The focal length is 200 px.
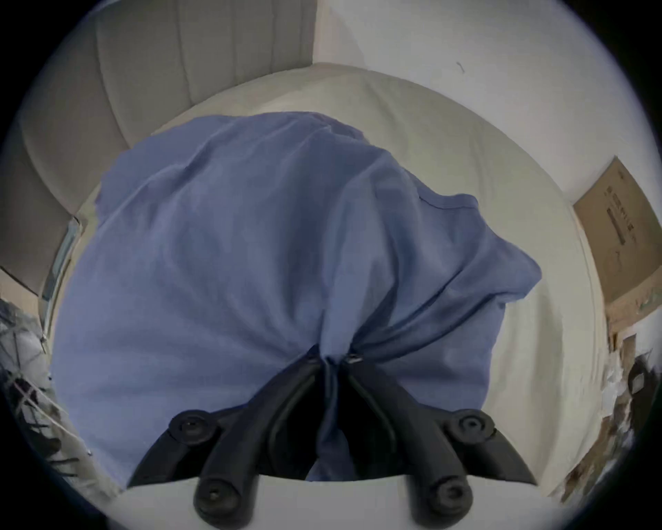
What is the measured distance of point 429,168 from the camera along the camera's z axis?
0.605ft

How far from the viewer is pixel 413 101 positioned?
324 mm

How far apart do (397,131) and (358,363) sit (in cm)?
27.4

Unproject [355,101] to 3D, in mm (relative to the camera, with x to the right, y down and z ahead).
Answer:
(41, -279, 256)

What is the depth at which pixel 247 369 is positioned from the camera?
0.13 metres

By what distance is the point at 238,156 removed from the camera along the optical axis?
154mm

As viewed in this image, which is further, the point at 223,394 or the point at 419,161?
the point at 419,161

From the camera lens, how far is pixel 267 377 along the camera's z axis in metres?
0.13

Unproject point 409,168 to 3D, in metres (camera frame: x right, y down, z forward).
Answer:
(0.080, -0.101, 0.177)

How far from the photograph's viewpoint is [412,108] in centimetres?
29.1

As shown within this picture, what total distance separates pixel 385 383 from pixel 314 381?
0.03 metres

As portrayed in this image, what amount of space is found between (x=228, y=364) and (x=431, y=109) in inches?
22.32

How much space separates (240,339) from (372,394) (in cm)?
11.2

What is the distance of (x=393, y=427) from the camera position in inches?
1.83

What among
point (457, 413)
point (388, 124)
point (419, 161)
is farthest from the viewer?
point (388, 124)

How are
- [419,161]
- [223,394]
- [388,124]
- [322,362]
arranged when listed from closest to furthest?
[322,362]
[223,394]
[419,161]
[388,124]

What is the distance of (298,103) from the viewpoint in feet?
0.76

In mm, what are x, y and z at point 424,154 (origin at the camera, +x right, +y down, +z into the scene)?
(114, -137, 198)

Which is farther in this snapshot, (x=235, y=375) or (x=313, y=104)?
(x=313, y=104)

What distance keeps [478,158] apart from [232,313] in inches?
15.83

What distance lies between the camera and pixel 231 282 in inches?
5.64

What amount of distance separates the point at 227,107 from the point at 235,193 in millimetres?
233

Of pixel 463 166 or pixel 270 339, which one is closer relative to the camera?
pixel 270 339
